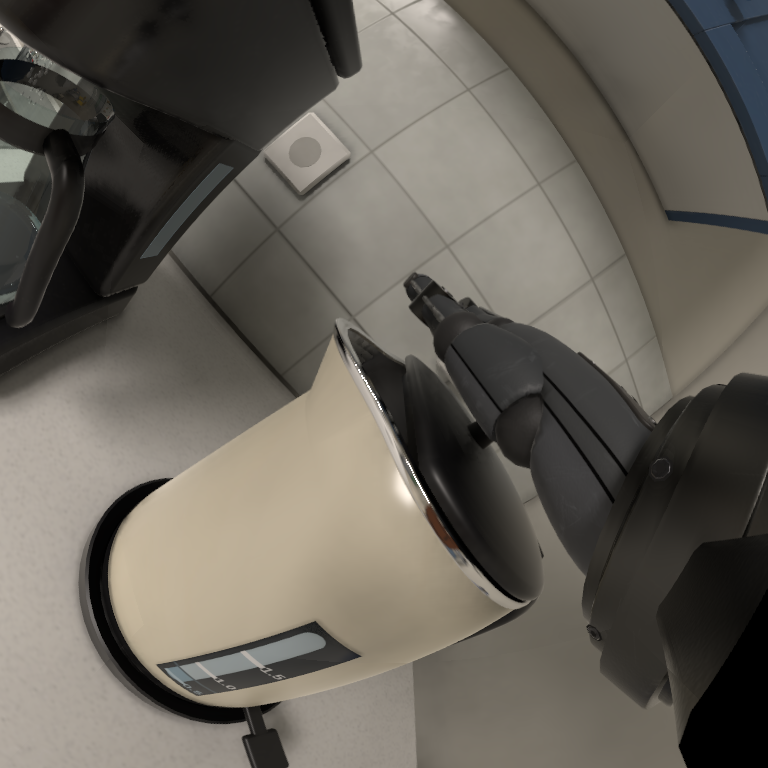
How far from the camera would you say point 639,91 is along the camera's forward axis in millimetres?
245

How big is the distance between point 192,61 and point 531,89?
0.429 m

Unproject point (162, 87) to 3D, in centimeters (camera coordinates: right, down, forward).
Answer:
(-9.4, -12.6, 9.2)

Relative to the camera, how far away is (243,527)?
0.105m

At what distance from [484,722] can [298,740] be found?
12.27 inches

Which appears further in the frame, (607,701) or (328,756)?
(607,701)

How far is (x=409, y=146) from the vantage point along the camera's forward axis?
1.171 ft

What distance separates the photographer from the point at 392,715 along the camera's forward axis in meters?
0.245

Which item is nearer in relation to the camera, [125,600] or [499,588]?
[499,588]

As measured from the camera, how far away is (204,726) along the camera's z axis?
0.128 meters

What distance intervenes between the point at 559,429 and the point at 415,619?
0.070m

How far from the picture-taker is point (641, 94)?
0.246m

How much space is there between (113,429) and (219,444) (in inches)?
4.46

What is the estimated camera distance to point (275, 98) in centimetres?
16.9

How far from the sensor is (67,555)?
0.443 feet

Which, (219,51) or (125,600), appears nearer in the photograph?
(219,51)

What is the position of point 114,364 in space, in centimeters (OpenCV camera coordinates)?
(-23.7, -1.7, 25.0)

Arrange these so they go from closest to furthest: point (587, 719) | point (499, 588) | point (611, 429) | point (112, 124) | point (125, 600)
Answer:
1. point (611, 429)
2. point (499, 588)
3. point (125, 600)
4. point (112, 124)
5. point (587, 719)

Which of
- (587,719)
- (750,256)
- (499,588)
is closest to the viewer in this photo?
(499,588)

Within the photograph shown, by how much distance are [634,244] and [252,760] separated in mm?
667

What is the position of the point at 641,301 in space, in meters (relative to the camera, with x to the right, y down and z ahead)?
(0.388, -0.124, 0.428)

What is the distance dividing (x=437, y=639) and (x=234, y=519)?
0.079 meters

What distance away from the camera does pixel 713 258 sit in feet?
1.289
